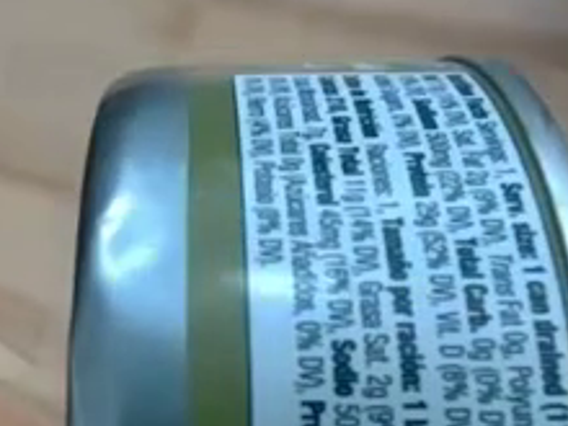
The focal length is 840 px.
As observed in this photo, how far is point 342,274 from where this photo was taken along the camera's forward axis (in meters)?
0.063

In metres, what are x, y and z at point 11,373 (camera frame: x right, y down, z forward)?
(-0.135, 0.079, 0.403)

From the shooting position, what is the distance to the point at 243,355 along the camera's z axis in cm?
5.9

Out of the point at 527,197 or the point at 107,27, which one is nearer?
the point at 527,197

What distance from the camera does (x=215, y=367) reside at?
0.059 metres

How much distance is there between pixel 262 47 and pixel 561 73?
5.28 inches

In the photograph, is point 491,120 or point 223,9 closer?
point 491,120

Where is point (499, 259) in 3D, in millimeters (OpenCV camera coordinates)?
(16, 4, 65)

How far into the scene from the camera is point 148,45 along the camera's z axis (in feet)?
1.404

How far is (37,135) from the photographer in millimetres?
433

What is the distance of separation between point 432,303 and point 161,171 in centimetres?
2.4

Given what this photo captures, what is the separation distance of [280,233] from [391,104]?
0.020 m

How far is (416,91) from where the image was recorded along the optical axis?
0.080 m

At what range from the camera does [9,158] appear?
0.434m

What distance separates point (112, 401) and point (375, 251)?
0.074 feet

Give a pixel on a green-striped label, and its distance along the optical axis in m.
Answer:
(355,409), 0.058 m

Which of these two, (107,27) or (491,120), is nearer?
(491,120)

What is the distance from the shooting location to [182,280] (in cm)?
6.2
